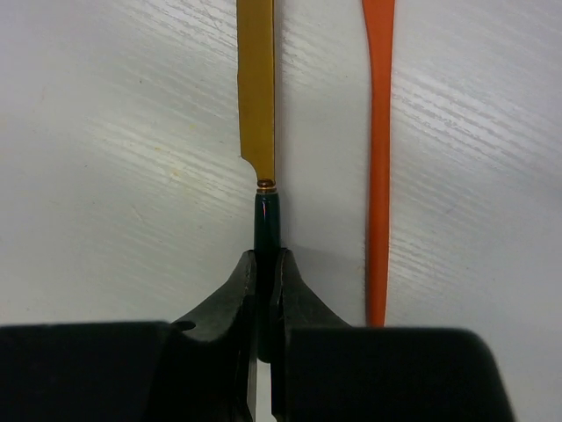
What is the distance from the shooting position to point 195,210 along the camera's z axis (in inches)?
6.02

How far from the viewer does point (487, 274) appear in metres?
0.147

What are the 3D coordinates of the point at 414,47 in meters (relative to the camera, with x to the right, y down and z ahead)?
(0.048, -0.060, 0.125)

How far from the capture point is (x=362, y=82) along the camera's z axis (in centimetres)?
13.0

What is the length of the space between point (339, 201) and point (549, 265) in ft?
0.300

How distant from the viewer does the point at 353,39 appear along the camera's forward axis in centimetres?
12.6

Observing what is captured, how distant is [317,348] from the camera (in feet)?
0.106

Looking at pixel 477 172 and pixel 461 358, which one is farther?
pixel 477 172

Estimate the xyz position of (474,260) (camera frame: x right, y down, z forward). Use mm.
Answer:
(81, 20, 146)

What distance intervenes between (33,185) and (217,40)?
10.7 centimetres

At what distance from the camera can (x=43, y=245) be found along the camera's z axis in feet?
0.549

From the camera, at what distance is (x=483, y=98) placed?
12.7cm

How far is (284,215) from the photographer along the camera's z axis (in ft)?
0.489

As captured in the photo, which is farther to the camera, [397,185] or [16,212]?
[16,212]

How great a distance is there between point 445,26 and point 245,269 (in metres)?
0.111

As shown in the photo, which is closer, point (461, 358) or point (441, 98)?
point (461, 358)

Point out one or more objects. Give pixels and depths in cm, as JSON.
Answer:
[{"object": "gold-bladed knife", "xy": [256, 88], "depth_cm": 12.8}, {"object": "orange knife", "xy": [379, 159], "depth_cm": 13.3}]

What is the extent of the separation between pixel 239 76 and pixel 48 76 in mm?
82
